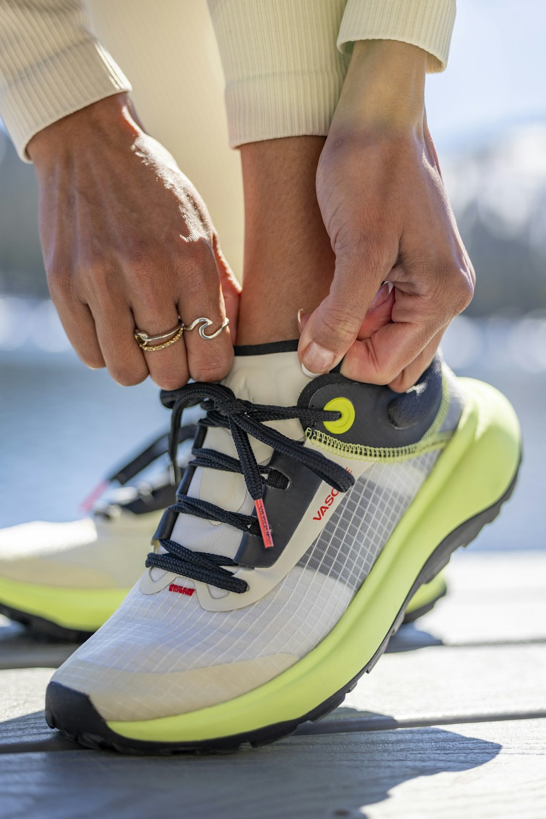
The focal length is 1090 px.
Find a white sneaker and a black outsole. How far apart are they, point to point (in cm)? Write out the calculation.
White sneaker: at (288, 552), depth ≈ 53.5 cm
Black outsole: at (101, 736), depth ≈ 46.7 cm
Offset across the image ≈ 10.7 cm
Depth offset = 53.5 - 46.7 = 6.8 cm
Distance = sqrt(offset across the image^2 + depth offset^2) = sqrt(10.7^2 + 6.8^2) = 12.7 cm
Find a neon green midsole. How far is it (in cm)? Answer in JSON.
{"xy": [382, 588], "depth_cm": 56.0}
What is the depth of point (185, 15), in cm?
69.8
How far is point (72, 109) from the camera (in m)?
0.552
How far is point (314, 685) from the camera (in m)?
0.503
